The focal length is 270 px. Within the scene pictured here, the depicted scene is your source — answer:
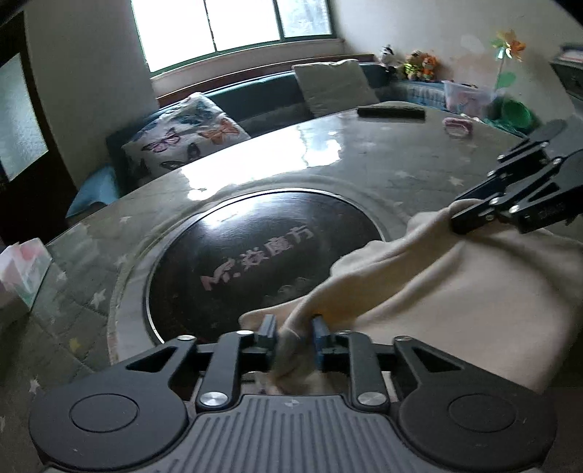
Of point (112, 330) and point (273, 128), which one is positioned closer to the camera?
point (112, 330)

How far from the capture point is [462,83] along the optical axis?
1472mm

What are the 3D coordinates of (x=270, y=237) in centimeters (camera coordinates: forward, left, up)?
(26.1, 2.2, 1.8)

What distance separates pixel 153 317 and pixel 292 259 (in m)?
0.133

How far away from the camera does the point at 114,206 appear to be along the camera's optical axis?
0.411m

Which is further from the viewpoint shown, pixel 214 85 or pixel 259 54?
pixel 259 54

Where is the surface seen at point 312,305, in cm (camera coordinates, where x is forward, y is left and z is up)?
(15.0, -1.1, -2.7)

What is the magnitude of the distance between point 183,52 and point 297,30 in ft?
3.930

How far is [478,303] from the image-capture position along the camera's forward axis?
135mm

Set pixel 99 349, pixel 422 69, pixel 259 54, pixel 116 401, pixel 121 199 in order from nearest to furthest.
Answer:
pixel 116 401 < pixel 99 349 < pixel 121 199 < pixel 422 69 < pixel 259 54

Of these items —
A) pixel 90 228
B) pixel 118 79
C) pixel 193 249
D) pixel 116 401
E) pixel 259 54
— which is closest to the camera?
pixel 116 401

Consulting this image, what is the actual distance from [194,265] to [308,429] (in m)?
0.223

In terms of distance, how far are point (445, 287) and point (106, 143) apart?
1.876m

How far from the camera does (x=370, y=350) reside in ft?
0.289

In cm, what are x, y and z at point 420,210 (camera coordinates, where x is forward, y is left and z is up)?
(25.1, -12.8, 4.7)

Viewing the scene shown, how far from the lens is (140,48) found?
112.8 centimetres

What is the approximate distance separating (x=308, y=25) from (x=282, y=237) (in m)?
3.067

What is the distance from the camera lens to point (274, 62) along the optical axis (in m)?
2.112

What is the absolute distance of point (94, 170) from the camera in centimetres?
131.6

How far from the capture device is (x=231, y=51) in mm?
1967

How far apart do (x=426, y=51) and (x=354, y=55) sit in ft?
2.559

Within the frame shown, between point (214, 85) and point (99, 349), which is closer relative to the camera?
point (99, 349)

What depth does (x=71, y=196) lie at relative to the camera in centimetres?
140.9
